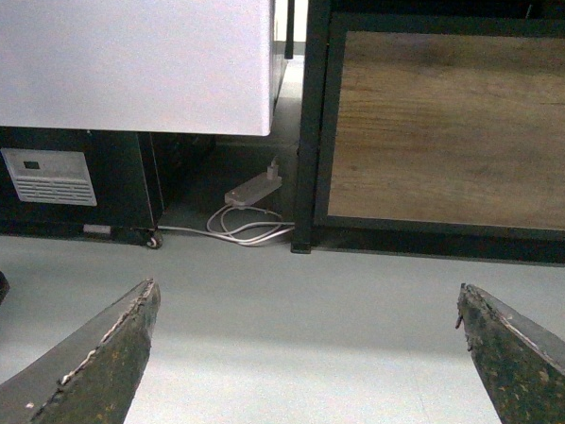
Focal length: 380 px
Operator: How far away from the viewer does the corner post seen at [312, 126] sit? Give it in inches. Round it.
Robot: That's 32 in.
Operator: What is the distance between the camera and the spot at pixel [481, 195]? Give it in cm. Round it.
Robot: 86 cm from the camera.
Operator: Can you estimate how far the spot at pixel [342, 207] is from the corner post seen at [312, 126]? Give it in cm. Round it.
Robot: Straight line: 21 cm.
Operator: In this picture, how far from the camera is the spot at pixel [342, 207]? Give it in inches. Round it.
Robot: I'd estimate 36 in.
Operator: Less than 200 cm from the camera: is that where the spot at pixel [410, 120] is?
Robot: Yes.
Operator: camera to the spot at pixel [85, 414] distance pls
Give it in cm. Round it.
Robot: 7 cm or so.
